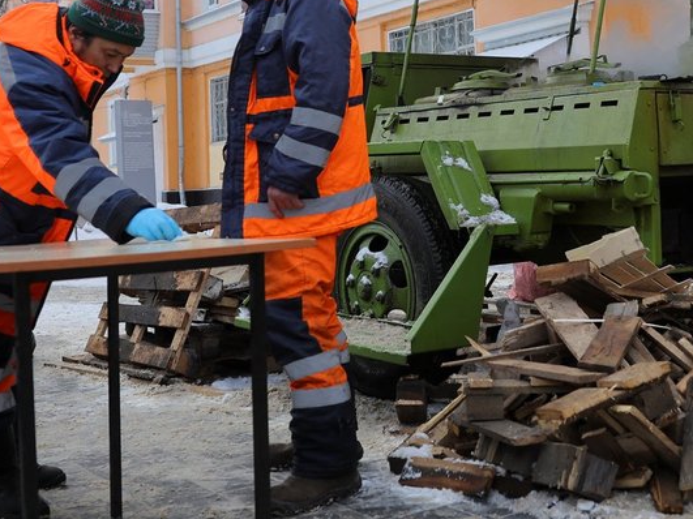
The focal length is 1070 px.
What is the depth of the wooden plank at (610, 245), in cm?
419.5
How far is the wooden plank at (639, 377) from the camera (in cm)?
333.8
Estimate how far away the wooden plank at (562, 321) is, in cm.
384.4
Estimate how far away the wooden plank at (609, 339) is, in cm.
360.0
